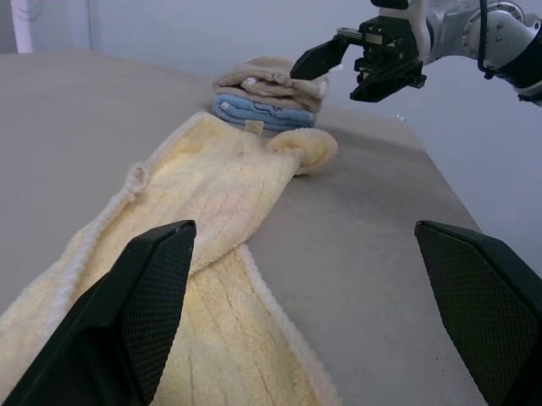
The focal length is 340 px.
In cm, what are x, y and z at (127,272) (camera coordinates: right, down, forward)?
(-2.9, 1.4, 6.8)

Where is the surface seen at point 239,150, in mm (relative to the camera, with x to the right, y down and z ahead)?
(-32, -56, 338)

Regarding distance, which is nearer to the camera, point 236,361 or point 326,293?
point 236,361

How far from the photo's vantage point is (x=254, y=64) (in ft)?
1.526

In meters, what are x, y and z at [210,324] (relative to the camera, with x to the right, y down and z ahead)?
(-0.031, 0.061, 0.169)

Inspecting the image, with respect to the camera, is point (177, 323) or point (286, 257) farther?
point (286, 257)

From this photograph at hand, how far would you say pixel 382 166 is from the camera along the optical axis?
0.411m

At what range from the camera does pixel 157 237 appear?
81mm

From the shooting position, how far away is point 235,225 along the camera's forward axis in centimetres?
23.4

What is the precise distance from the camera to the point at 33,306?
0.164 m

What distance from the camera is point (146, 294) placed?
0.224 ft

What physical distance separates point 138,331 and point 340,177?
320mm

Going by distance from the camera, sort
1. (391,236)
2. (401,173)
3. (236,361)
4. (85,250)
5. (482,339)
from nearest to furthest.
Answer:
(482,339) → (236,361) → (85,250) → (391,236) → (401,173)

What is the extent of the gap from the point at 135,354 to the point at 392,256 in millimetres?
226

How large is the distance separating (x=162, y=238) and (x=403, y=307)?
7.11 inches

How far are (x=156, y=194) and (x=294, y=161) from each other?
5.41 inches

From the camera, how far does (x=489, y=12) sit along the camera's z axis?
1.016ft

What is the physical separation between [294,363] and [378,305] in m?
0.075

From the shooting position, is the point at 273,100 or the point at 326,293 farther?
the point at 273,100

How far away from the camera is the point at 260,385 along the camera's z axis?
149 mm

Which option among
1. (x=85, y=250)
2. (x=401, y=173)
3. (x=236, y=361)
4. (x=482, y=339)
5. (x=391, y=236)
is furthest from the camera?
(x=401, y=173)

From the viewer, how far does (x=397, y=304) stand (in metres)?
0.213

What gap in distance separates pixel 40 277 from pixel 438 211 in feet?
1.091
